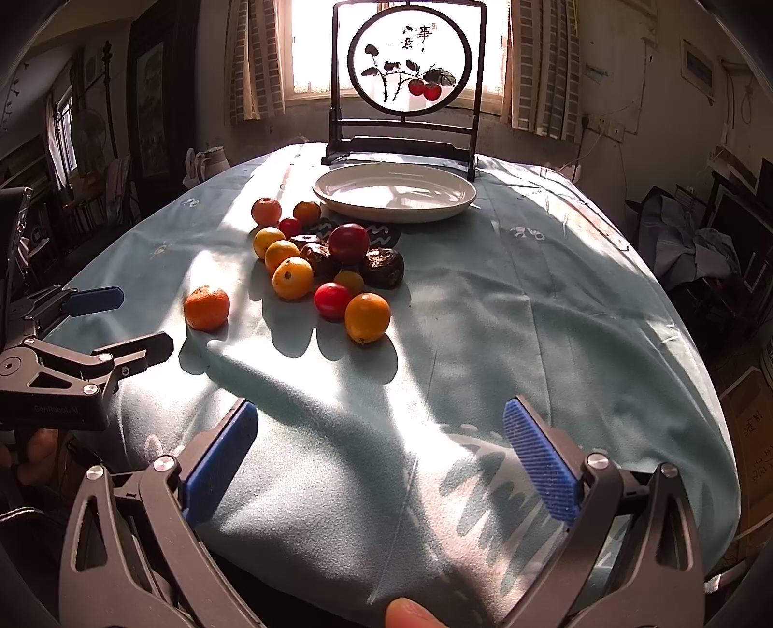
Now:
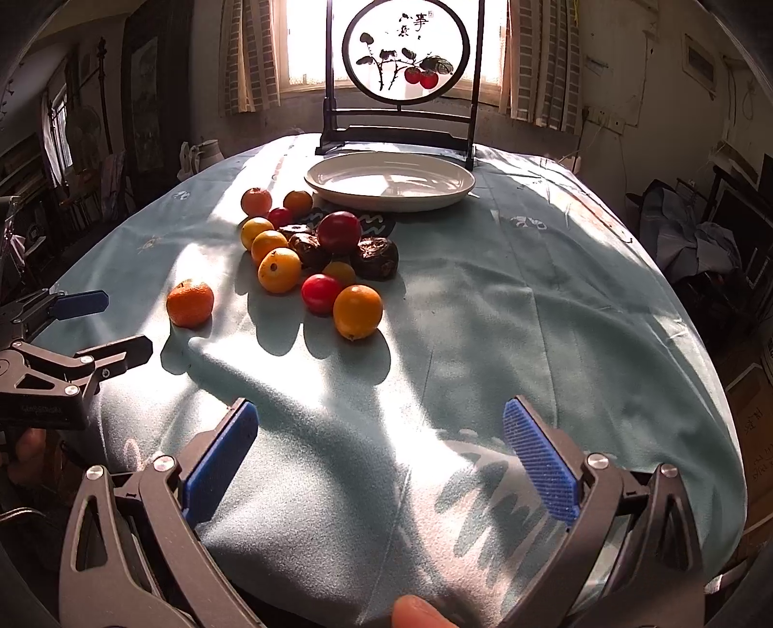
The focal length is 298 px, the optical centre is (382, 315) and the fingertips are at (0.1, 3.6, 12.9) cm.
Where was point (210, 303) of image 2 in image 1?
[226, 308]
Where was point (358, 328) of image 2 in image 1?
[367, 332]
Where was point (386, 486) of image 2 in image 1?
[396, 472]
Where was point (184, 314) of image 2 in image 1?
[202, 318]
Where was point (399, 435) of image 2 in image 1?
[407, 427]
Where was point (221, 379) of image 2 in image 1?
[240, 379]
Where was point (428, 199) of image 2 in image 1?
[432, 211]
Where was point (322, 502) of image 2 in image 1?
[338, 488]
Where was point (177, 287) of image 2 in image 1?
[194, 292]
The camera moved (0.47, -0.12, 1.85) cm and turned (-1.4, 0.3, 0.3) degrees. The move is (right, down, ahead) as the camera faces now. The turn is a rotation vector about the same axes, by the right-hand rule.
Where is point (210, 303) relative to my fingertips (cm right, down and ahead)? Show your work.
In image 1: (226, 308)
Lens distortion: too large to triangulate
Depth ≈ 22.0 cm
Right of the camera ≈ -14.4 cm
Down from the camera ≈ -1.0 cm
Offset = (right, down, depth) - fingertips = (-14.4, -1.0, 22.0) - (0.1, 3.6, 12.9) = (-14.5, -4.6, 9.1) cm
Between the fingers? no
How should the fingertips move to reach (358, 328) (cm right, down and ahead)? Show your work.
In image 1: (367, 332)
Lens distortion: small
With the camera's turn undone = (367, 332) rotated by (1.4, -0.3, -0.3) degrees = (366, 325)
Parallax in x = 366 - 358 = 8 px, too small to triangulate
Depth ≈ 20.0 cm
Right of the camera = (x - centre x) * depth / focal length = (358 - 382) * 20.0 / 298 = -1.6 cm
Down from the camera = (y - centre y) * depth / focal length = (328 - 315) * 20.0 / 298 = 0.9 cm
Offset = (right, down, depth) - fingertips = (-1.6, 0.9, 20.0) - (0.1, 3.6, 12.9) = (-1.7, -2.7, 7.1) cm
Between the fingers? no
